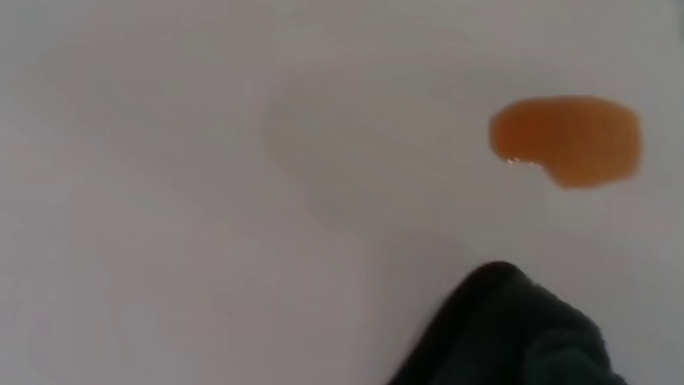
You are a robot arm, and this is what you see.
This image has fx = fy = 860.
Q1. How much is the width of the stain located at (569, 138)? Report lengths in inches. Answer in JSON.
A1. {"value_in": 1.9}

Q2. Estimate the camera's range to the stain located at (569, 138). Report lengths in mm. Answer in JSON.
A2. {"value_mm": 274}

